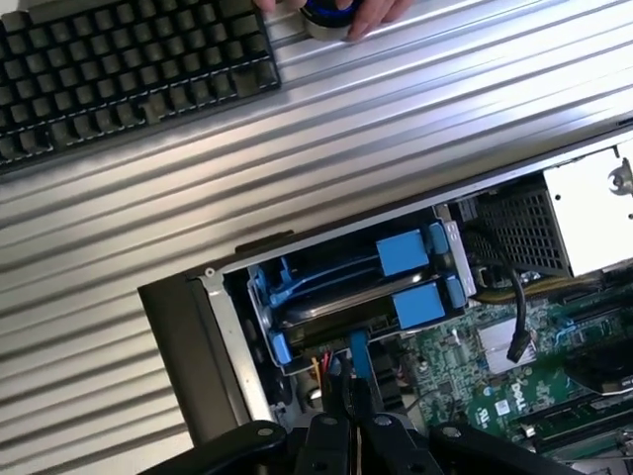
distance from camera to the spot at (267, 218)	38.1 cm
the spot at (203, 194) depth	37.8 cm
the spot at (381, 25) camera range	37.7 cm
